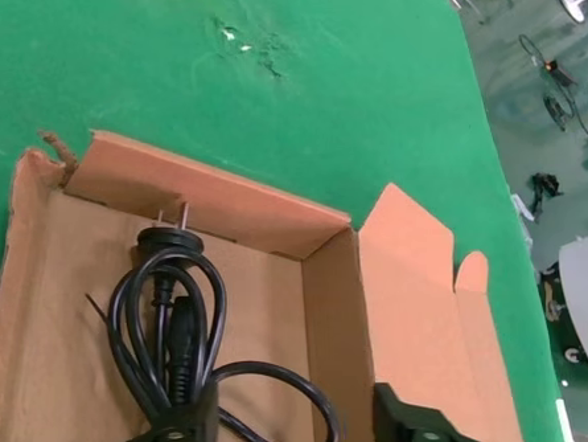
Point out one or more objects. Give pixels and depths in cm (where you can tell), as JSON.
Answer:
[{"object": "lid-side wall", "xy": [338, 326], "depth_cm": 33.6}, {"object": "cord", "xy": [173, 326]}]

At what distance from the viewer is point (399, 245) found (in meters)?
0.392

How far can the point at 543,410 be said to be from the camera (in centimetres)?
48.5

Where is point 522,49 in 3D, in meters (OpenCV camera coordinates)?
(1.524, -1.147, 3.514)

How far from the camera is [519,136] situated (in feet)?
9.453

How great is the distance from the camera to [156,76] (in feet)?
1.192

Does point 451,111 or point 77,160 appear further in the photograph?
point 451,111

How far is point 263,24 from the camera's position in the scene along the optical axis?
1.534 ft

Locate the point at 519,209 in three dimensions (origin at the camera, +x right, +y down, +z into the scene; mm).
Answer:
(1065, -55, 2511)

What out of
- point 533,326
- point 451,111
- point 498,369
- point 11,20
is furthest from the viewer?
point 451,111

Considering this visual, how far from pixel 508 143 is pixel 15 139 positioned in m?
2.821

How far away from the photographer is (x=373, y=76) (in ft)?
1.805

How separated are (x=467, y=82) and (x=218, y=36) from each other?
1.306 feet

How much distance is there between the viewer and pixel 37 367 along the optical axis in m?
0.241

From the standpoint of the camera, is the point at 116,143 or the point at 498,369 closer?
the point at 116,143

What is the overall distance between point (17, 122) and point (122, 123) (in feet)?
0.213

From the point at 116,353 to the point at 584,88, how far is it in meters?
4.447

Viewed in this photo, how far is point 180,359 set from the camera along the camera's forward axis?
0.264m
